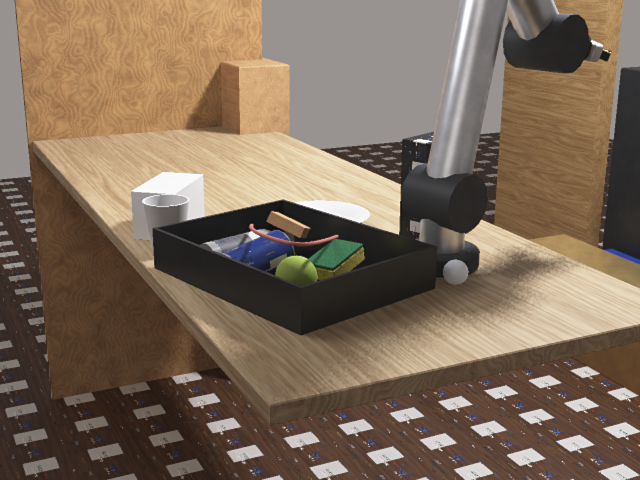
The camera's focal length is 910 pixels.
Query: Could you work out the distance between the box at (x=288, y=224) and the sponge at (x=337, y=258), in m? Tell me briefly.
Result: Approximately 0.16 metres.
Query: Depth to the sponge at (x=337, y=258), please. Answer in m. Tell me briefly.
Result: Depth: 1.52 metres.
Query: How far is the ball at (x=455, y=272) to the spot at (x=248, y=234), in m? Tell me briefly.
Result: ~0.37 metres
